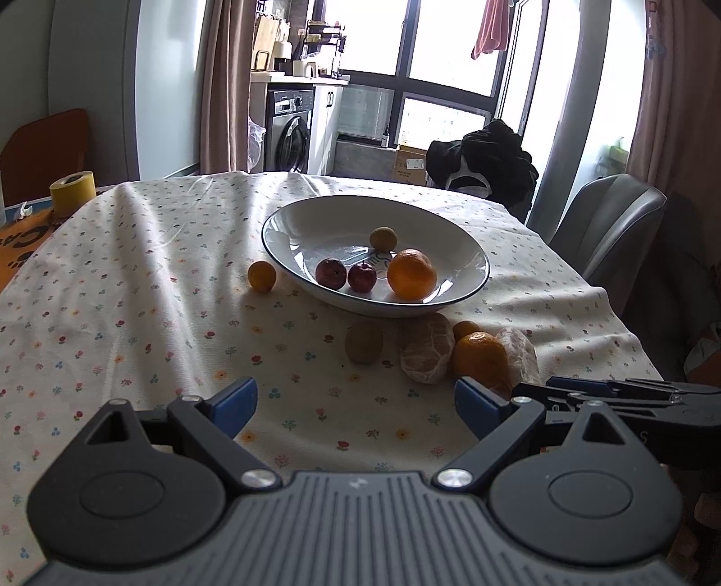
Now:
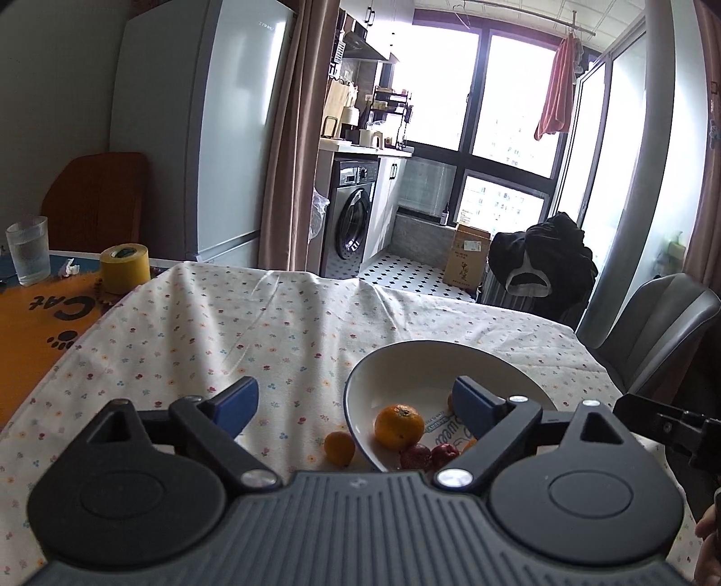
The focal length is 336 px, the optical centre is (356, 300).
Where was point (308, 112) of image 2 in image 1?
[237, 48]
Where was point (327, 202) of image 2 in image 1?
[263, 130]
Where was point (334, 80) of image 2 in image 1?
[263, 16]
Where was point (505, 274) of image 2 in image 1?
[444, 179]
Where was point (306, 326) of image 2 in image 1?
[236, 204]
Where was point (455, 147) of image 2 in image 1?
[392, 72]
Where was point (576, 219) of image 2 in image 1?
[515, 129]
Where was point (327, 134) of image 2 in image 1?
[259, 68]
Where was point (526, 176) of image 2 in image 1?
[466, 95]
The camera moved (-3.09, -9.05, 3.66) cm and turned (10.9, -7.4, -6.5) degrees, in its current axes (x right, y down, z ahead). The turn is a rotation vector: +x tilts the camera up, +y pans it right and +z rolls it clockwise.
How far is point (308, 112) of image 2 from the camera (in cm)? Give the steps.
Match in image 1: (237, 48)
Lens distortion: too large to triangulate
Depth ≈ 110.7 cm
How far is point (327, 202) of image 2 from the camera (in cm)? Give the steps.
Match in image 1: (263, 130)
Lens distortion: too large to triangulate
Depth ≈ 151.6 cm
